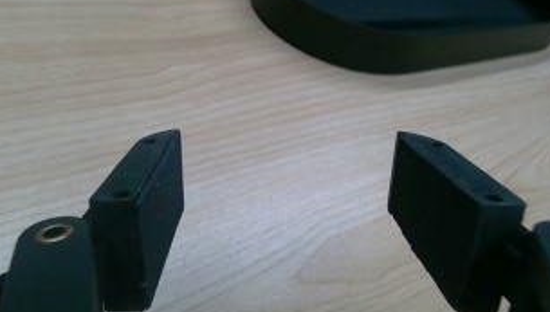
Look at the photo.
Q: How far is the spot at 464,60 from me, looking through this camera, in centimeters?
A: Approximately 28.0 centimeters.
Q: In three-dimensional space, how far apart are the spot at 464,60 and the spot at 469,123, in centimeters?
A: Approximately 6.5 centimeters.
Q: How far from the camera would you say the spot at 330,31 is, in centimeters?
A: Approximately 23.2 centimeters.
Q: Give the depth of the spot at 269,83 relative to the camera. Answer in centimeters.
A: Approximately 22.2 centimeters.
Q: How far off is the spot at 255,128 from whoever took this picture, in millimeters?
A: Approximately 196 millimeters.
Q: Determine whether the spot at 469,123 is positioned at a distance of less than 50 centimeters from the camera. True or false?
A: True.
